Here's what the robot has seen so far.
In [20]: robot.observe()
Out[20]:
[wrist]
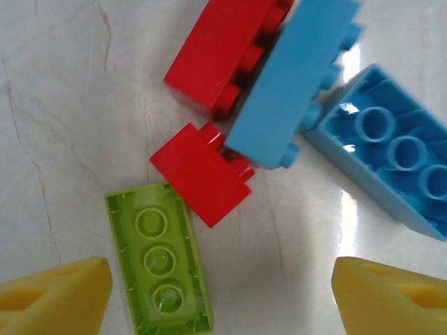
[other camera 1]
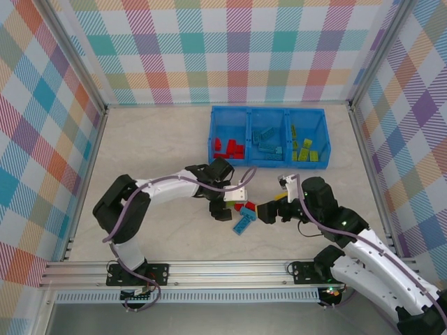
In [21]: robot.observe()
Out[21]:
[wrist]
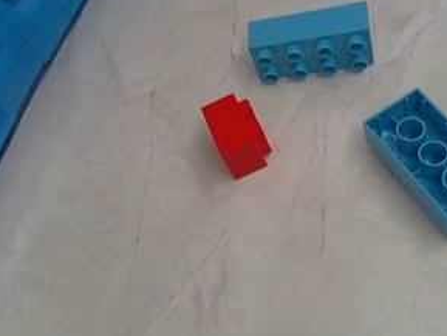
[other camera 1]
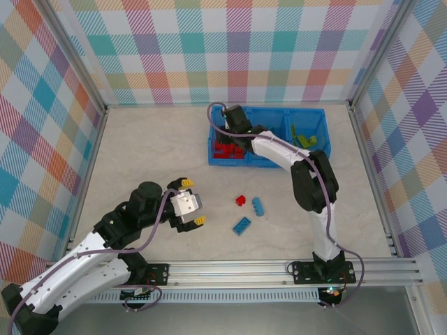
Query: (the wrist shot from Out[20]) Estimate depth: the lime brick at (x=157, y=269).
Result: 0.114 metres
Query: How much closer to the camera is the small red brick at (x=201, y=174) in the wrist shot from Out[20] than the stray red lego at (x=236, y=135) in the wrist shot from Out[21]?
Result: 0.215 metres
